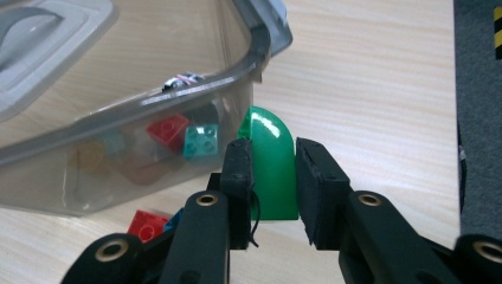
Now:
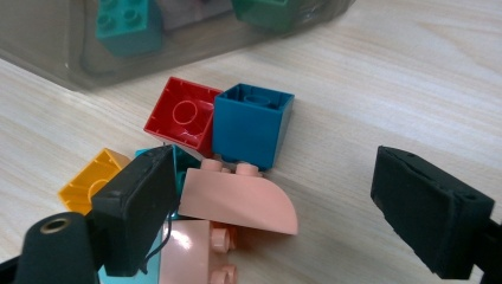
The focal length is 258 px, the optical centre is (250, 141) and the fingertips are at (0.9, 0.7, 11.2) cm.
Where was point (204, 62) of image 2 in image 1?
[161, 190]
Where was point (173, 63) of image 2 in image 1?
[141, 192]
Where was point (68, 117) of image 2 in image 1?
[64, 236]
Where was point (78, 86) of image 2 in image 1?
[73, 211]
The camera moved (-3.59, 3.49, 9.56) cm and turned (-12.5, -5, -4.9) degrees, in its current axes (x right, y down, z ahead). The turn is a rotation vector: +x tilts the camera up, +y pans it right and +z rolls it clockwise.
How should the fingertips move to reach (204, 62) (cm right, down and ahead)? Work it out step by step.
In image 1: (161, 190)
Lens distortion: small
Corrected for the turn = (161, 190) rotated by (12.5, 5, 4.9) degrees = (185, 126)
Parallax in y = 126 − 62 = 64 px
Pixels from centre = 126 − 141 = -15 px
Depth = (focal length × move down − pixels from centre × move ahead) ÷ parallax = (258 × 3.49 − (-15) × 9.56) ÷ 64 = (900.42 − (-143.4)) ÷ 64 = 1043.82 ÷ 64 = 16.3 cm
Right of the camera = (x − centre x) × depth ÷ focal length = (204 − 250) × 16.3 ÷ 258 = -2.9 cm
Down from the camera = (y − centre y) × depth ÷ focal length = (62 − 141) × 16.3 ÷ 258 = -5.0 cm
Offset = (right, down, depth) − fingertips = (-2.9, -5.0, 16.3) − (0.9, 0.7, 11.2) = (-3.8, -5.7, 5.1) cm
Between the fingers? no
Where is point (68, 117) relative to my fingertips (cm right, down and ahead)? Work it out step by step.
In image 1: (64, 236)
Lens distortion: small
Corrected for the turn = (64, 236) rotated by (12.5, 5, 4.9) degrees = (99, 159)
Parallax in y = 159 − 117 = 42 px
Pixels from centre = 159 − 141 = 18 px
Depth = (focal length × move down − pixels from centre × move ahead) ÷ parallax = (258 × 3.49 − 18 × 9.56) ÷ 42 = (900.42 − 172.08) ÷ 42 = 728.34 ÷ 42 = 17.3 cm
Right of the camera ≈ -12.4 cm
Down from the camera ≈ -1.6 cm
Offset = (right, down, depth) − fingertips = (-12.4, -1.6, 17.3) − (0.9, 0.7, 11.2) = (-13.3, -2.3, 6.1) cm
Between the fingers? no
